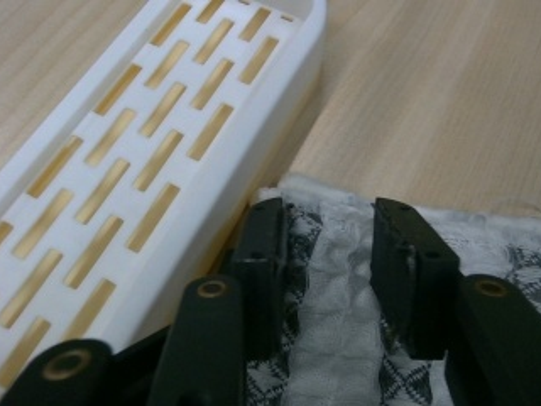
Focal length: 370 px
Q: The white slotted tray at (112, 153) closer than 62 millimeters to the lens? (yes/no)
A: No
Q: quick check: the spot at pixel (322, 46) or the spot at pixel (53, 68) closer to cam?
A: The spot at pixel (322, 46)
Q: 60 millimeters: is the spot at pixel (421, 386) farther than that from the camera? (yes/no)
A: Yes
Q: Quick one: depth of the spot at pixel (293, 29) (mm)?
A: 129 millimeters
Q: distance from camera to the spot at pixel (530, 22) (mm)?
A: 140 millimeters
Q: Estimate how far the white slotted tray at (112, 153) lies from the spot at pixel (322, 46) in the physical scene. (Unit: mm)
A: 76 millimeters
Q: How far does the camera sit from the spot at pixel (53, 335) (mm)?
A: 98 millimeters
